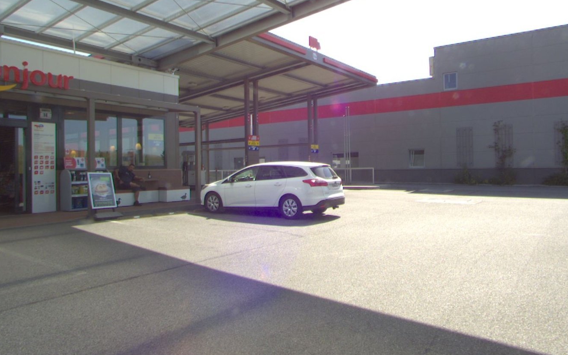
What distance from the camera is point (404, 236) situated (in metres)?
8.69

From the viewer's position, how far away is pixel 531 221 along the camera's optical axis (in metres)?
10.9

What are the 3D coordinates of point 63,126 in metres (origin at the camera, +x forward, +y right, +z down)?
(12.09, -6.24, -1.39)

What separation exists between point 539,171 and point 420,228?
19.6 meters

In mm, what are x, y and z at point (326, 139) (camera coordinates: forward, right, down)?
(33796, 3469, -2979)

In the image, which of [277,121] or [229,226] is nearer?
[229,226]

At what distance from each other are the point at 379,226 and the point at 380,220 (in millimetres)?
1045

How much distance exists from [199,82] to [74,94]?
12837mm

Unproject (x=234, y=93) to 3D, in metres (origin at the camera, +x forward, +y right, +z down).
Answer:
(26.38, -3.09, -5.06)

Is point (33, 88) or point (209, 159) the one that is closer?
point (33, 88)

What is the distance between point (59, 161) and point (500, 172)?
2452cm

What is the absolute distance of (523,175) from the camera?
25.5m

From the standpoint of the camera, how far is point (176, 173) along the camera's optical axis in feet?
50.2

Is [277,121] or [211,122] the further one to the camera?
[277,121]

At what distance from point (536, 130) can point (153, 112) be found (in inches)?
885

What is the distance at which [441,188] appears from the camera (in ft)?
81.1

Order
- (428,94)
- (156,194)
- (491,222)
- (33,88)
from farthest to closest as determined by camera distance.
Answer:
(428,94) → (156,194) → (491,222) → (33,88)

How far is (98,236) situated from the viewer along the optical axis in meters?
8.47

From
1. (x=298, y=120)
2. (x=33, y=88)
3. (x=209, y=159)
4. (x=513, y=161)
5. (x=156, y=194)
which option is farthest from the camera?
(x=298, y=120)

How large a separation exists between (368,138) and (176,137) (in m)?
19.3

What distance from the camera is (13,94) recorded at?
36.3 ft

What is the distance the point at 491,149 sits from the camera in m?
26.6

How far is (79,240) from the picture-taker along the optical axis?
8157 mm
